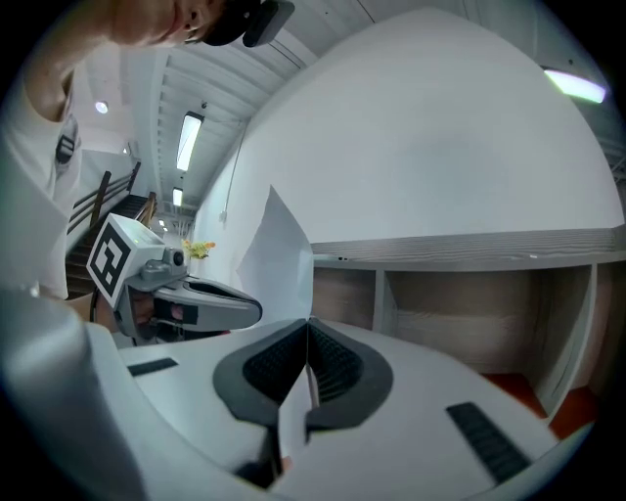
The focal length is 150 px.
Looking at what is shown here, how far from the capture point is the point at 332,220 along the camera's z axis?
0.427 metres

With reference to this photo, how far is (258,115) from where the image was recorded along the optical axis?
3.846 feet

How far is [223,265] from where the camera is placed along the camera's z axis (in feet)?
3.620

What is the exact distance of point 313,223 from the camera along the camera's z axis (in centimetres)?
47.7

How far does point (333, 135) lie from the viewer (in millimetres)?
458

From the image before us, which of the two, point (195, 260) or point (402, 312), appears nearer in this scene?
point (402, 312)

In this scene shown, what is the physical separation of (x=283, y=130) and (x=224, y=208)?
37.45 inches

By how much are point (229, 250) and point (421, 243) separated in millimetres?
1143

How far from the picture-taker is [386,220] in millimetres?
318

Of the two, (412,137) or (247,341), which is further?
(412,137)

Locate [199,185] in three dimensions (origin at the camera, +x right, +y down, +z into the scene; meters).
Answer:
(-2.751, -1.518, 2.953)

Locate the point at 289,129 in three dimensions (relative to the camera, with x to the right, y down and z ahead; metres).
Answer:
(-0.123, -0.647, 0.682)

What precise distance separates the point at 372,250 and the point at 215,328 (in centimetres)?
30.9

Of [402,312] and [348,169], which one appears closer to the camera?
[402,312]

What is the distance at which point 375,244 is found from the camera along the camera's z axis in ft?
1.031

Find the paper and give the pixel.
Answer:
[279, 258]

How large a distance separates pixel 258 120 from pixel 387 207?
1.545m

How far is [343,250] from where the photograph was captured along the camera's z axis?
1.197 ft
